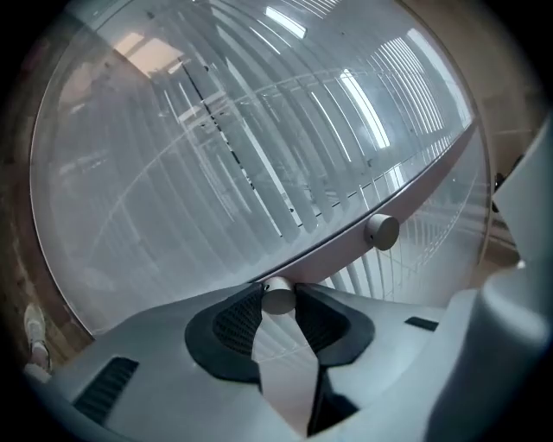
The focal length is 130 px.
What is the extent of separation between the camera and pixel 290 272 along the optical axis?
101 millimetres

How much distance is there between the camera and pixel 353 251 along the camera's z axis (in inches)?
4.24

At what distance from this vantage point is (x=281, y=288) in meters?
0.092

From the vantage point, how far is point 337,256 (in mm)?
108
